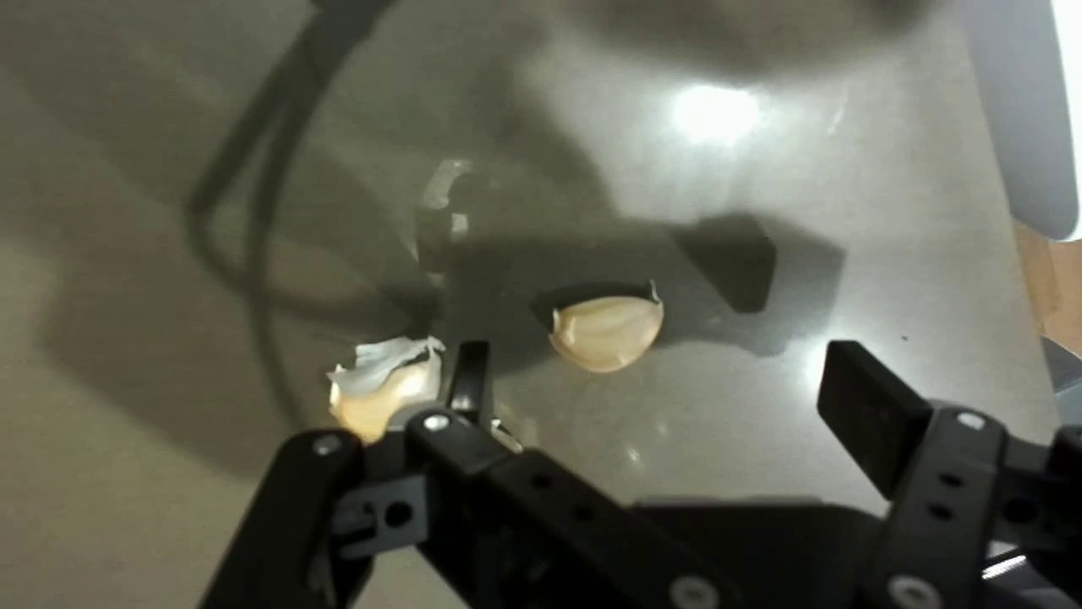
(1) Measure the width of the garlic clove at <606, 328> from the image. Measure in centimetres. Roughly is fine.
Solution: 2 centimetres or so.
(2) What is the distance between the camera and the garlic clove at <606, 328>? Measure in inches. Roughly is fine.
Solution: 7 inches or so.
